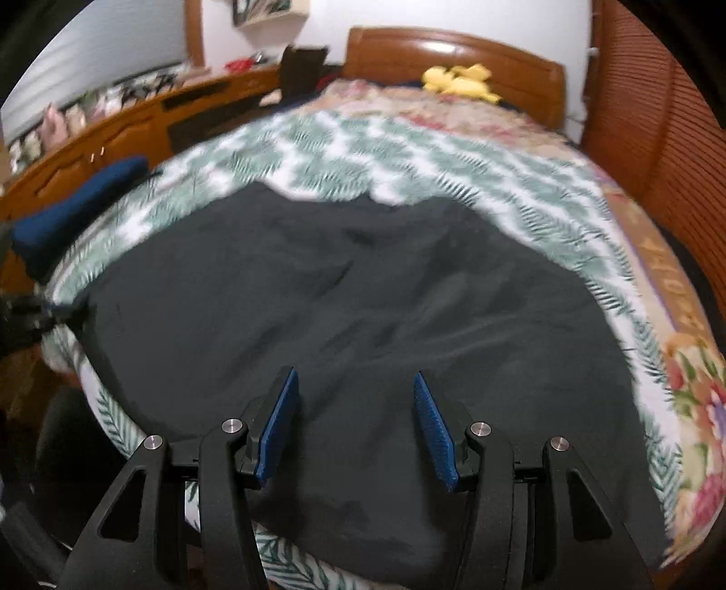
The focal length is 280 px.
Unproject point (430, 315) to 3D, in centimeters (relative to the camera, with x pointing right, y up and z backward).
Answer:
(5.6, -1.0, -20.3)

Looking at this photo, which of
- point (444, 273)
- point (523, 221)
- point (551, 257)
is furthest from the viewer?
point (523, 221)

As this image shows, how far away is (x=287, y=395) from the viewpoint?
0.337 ft

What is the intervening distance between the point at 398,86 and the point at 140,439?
182.1 cm

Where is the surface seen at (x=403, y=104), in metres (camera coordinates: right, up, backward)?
(0.234, 0.979, -1.121)

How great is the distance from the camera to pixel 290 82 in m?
1.051

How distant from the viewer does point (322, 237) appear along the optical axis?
10.74 inches

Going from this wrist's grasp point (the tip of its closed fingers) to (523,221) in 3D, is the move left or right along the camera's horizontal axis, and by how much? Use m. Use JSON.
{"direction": "right", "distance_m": 0.269}

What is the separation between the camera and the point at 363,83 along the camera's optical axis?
4.246 feet

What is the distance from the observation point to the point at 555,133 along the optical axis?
108.1 cm

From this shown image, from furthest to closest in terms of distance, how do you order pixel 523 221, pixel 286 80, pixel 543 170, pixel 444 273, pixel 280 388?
pixel 286 80 → pixel 543 170 → pixel 523 221 → pixel 444 273 → pixel 280 388

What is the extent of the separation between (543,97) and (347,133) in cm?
151.0

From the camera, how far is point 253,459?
0.065 meters

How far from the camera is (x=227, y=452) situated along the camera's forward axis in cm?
6.3

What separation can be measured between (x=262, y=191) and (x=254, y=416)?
34.2cm

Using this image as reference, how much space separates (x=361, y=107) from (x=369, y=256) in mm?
1102

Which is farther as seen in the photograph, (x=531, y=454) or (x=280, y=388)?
(x=280, y=388)

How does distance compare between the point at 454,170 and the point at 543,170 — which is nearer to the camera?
the point at 454,170

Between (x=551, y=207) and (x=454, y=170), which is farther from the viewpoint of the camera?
(x=454, y=170)

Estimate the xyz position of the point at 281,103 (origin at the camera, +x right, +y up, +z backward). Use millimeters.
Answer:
(-373, 996, -1109)

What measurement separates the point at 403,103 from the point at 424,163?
37.10 inches

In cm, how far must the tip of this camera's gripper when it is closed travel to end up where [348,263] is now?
13.8

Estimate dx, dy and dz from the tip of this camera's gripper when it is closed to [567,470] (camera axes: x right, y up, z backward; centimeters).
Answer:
(5.7, -1.0, 8.0)

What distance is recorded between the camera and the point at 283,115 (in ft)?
3.023

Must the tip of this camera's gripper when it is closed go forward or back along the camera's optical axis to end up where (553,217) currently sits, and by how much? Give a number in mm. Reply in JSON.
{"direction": "forward", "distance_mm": 264}

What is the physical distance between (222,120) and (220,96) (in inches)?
6.19

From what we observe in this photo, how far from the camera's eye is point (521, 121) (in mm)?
1062
